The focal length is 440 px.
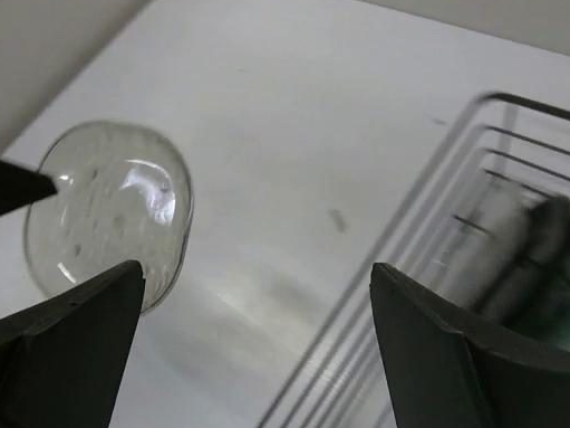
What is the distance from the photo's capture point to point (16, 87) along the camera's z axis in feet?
2.265

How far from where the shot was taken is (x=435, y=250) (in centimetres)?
44.6

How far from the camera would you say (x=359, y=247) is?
1.538 feet

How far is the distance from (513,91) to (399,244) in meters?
0.229

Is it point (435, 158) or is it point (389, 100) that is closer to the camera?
point (435, 158)

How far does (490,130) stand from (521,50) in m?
0.121

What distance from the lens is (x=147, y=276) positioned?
30.4cm

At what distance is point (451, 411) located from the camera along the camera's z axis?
0.082 metres

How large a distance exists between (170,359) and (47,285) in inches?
7.38

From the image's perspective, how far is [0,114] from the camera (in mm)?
690

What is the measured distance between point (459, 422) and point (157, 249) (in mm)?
258

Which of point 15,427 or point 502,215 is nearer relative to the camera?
point 15,427

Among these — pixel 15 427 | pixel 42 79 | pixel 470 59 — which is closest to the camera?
pixel 15 427

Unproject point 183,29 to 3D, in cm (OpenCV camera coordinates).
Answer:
(-16.9, -30.7, 72.2)

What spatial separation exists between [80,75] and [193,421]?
59.9 centimetres

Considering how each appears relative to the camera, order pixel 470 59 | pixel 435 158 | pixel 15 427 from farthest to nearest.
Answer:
pixel 470 59 → pixel 435 158 → pixel 15 427

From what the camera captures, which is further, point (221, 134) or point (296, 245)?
point (221, 134)

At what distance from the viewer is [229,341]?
1.504 ft

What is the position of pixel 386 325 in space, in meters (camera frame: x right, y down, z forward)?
(0.030, 0.033, 0.128)

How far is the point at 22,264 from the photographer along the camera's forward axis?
1.909 feet

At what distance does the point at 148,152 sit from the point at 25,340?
9.80 inches

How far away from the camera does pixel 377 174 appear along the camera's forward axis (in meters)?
0.503

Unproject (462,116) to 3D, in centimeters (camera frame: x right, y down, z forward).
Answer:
(20.4, -11.2, 50.9)
